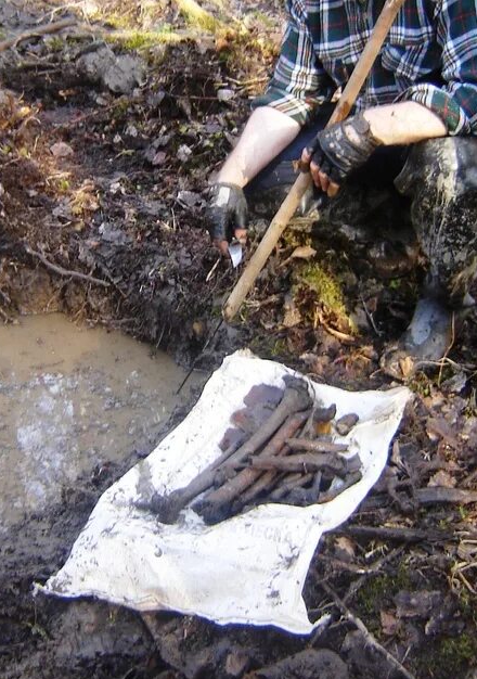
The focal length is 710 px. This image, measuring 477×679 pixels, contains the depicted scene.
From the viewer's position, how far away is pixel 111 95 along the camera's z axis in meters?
4.77

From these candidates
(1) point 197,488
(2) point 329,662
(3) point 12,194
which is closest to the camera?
(2) point 329,662

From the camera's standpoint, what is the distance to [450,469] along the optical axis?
2.56 metres

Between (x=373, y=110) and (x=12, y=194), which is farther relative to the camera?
(x=12, y=194)

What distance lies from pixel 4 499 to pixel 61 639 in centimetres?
89

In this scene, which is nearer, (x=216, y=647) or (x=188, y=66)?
(x=216, y=647)

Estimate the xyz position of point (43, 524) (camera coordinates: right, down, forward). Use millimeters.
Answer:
(-787, 743, 2898)

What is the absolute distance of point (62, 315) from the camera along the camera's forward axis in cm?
391

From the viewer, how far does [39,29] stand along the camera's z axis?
5262 millimetres

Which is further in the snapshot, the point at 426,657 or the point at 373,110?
the point at 373,110

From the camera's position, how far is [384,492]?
2498 millimetres

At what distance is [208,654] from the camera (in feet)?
7.12

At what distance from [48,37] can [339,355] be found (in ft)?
12.4

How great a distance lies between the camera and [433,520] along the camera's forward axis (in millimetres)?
2425

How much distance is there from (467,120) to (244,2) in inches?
151

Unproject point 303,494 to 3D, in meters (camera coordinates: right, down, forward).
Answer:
(0.21, 0.50, 2.39)

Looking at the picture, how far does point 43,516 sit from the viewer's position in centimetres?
294

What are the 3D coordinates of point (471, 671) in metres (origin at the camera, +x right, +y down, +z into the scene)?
(0.64, 0.92, 2.08)

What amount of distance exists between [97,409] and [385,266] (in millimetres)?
1534

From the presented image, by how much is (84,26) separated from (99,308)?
2.84 meters

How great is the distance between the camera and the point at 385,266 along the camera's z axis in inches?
129

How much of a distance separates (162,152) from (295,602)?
300cm

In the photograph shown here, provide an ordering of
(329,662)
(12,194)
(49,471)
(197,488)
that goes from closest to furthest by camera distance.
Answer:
1. (329,662)
2. (197,488)
3. (49,471)
4. (12,194)
